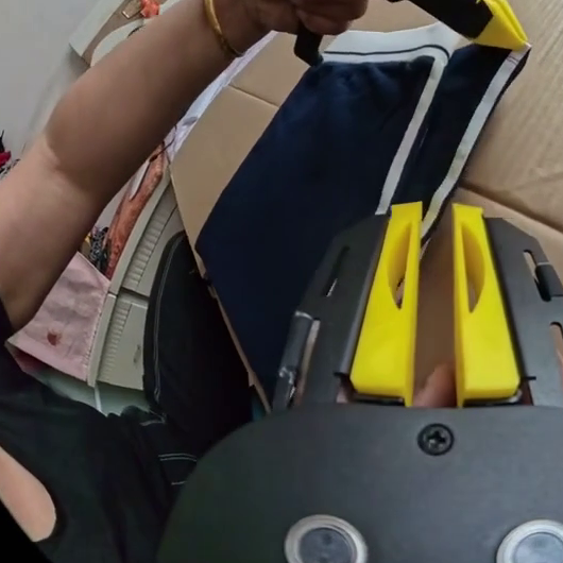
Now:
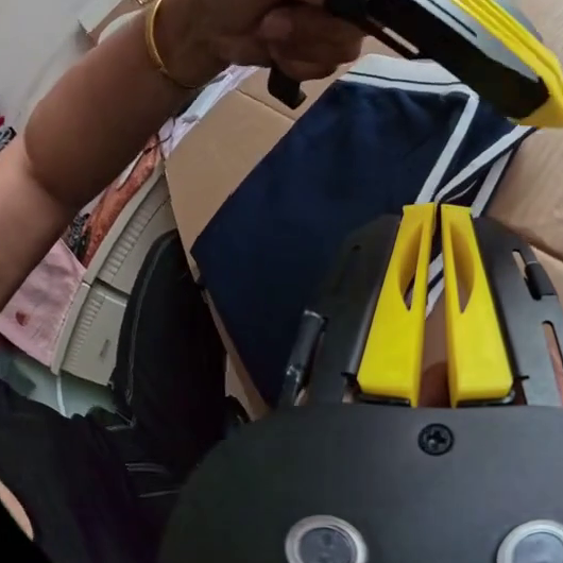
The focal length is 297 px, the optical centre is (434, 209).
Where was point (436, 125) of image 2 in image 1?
[404, 94]
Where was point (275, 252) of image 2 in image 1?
[266, 239]
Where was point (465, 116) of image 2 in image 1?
[431, 82]
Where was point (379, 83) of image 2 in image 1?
[354, 59]
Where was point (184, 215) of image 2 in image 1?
[188, 214]
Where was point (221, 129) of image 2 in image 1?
[217, 126]
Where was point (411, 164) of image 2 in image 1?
[385, 136]
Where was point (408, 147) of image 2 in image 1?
[381, 119]
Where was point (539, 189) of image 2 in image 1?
[519, 148]
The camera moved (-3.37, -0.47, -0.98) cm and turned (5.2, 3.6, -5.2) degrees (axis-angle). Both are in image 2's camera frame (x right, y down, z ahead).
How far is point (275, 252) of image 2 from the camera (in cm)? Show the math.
Same point in image 1: (266, 239)
Lens distortion: too large to triangulate
Estimated depth ≈ 27.0 cm
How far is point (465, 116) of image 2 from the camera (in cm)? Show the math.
Same point in image 1: (431, 82)
Lens distortion: too large to triangulate
Estimated depth ≈ 25.5 cm
